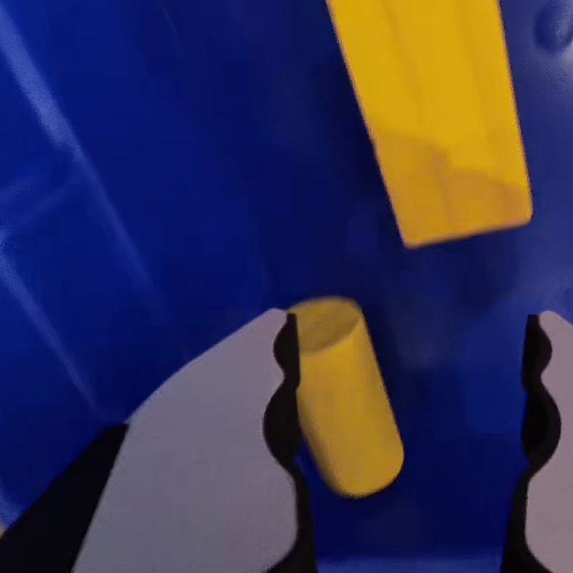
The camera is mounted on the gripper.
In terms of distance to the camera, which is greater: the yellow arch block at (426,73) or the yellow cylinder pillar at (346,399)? the yellow cylinder pillar
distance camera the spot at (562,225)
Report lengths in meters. 0.157 m
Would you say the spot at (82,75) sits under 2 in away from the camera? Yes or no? no
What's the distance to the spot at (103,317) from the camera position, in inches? 5.3 in
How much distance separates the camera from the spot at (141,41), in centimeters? 15.3 cm
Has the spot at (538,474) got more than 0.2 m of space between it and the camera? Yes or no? no
